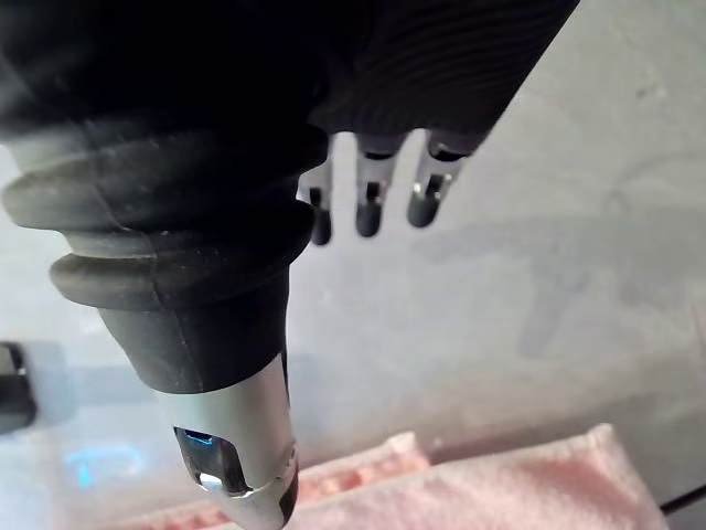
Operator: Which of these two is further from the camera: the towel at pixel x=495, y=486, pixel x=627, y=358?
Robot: pixel x=627, y=358
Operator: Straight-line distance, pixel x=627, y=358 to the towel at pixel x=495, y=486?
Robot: 18.7 cm
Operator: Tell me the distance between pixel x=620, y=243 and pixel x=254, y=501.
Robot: 37.9 cm
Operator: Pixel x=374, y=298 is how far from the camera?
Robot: 29.5 cm
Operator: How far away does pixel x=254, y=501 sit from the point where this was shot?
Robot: 9.9 cm
